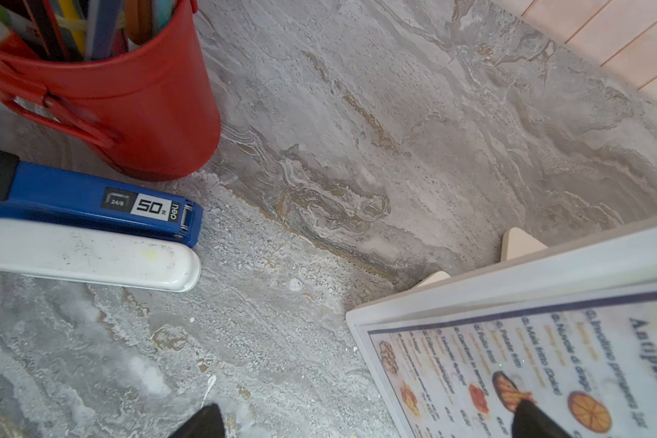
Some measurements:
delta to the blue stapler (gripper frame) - Left 17.6 cm; up 3.5 cm; forward 9.9 cm
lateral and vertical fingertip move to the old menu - Right 8.0 cm; up 1.1 cm
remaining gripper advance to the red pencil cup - 10.0 cm
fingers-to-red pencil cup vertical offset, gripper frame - Up 8.1 cm
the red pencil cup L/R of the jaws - Left
